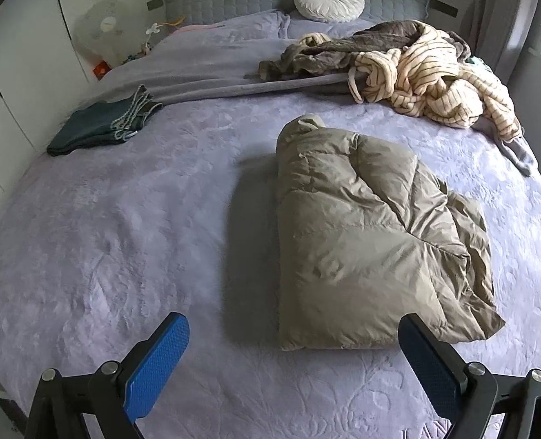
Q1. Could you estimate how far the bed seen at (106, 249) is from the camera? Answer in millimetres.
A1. 395 mm

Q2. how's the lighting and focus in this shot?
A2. bright and mostly sharp

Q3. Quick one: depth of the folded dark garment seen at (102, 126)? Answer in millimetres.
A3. 573 mm

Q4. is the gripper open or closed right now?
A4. it's open

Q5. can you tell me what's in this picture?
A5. a puffy olive-khaki garment lies folded on a greyish-lavender sheet, with a dark green folded cloth and a bunched striped cloth further back and two gripper fingers at the bottom.

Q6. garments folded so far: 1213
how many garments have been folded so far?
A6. 1213 garments have been folded so far.

